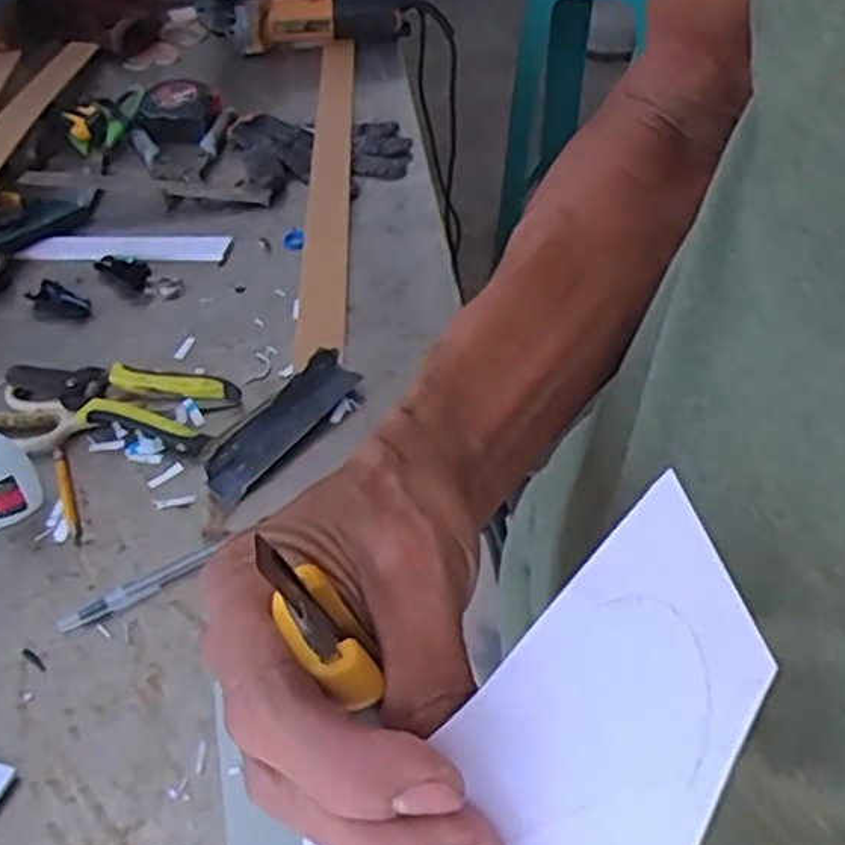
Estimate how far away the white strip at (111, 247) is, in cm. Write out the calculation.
Edges: (15, 254), (228, 254)
True span parallel to the image plane ≈ 19.7 cm
Apparent span = 228 - 15 = 213 px
Focal length ≈ 900 px
Depth = focal length · true span / apparent span = 900 · 19.7 / 213 = 83.2 cm
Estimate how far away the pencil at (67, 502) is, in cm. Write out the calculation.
Edges: (57, 449), (77, 543)
True span parallel to the image plane ≈ 6.5 cm
Apparent span = √((77 - 57)² + (543 - 449)²) = 96 px
Depth = focal length · true span / apparent span = 900 · 6.5 / 96 = 60.9 cm
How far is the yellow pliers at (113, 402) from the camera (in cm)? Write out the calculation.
Edges: (5, 400), (241, 403)
True span parallel to the image plane ≈ 17.3 cm
Apparent span = √((241 - 5)² + (403 - 400)²) = 236 px
Depth = focal length · true span / apparent span = 900 · 17.3 / 236 = 66.0 cm
